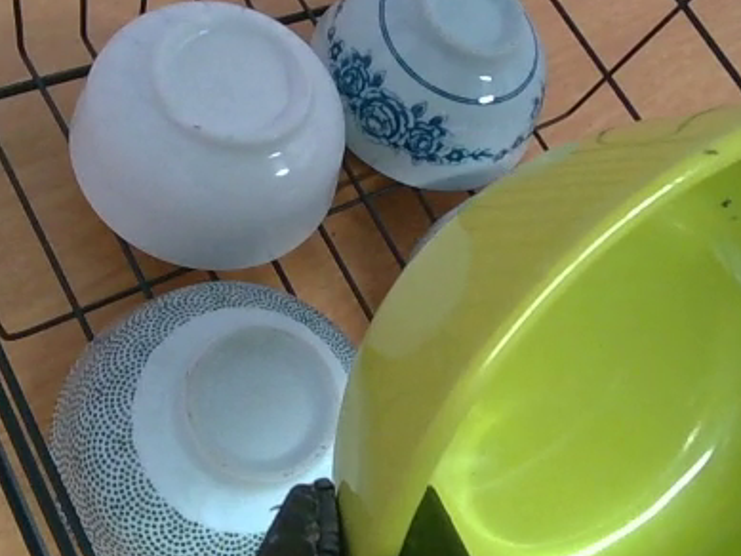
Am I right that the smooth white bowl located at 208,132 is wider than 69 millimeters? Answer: Yes.
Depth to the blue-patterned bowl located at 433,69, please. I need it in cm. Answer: 31.0
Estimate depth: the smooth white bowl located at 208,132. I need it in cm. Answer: 25.8
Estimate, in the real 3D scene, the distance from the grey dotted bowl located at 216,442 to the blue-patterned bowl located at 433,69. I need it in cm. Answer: 17.8
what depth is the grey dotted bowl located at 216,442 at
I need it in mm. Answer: 214
